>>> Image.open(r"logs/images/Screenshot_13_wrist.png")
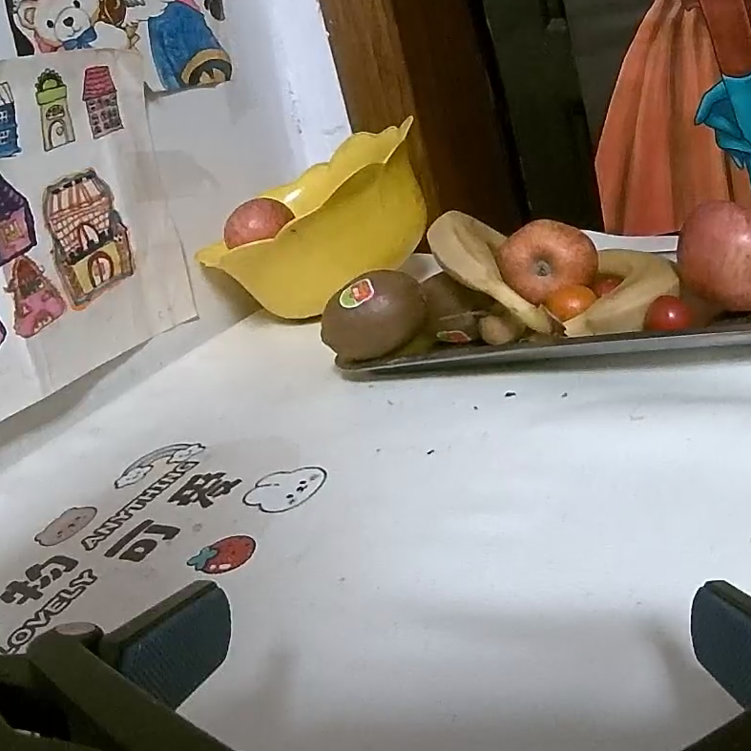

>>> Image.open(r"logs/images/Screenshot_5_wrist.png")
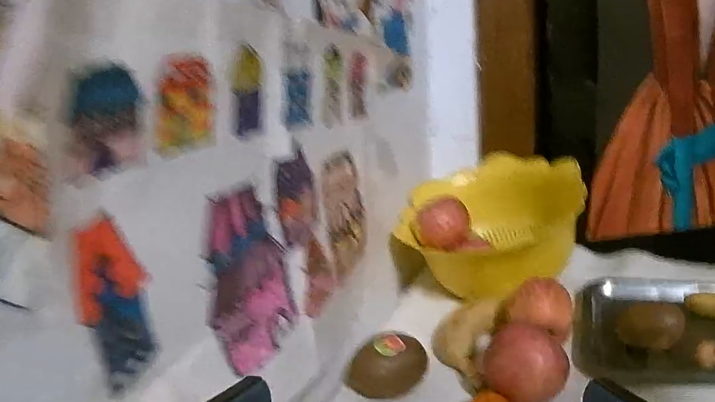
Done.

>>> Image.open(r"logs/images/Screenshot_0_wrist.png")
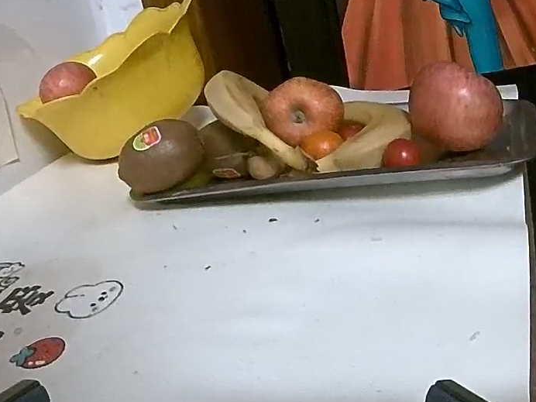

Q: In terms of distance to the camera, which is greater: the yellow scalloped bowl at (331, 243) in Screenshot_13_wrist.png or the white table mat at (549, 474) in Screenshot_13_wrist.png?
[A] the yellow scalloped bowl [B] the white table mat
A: A
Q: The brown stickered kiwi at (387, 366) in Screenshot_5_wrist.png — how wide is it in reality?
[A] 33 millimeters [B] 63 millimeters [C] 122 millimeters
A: B
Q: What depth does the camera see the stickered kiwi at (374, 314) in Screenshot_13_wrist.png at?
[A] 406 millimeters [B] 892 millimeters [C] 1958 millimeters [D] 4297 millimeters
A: A
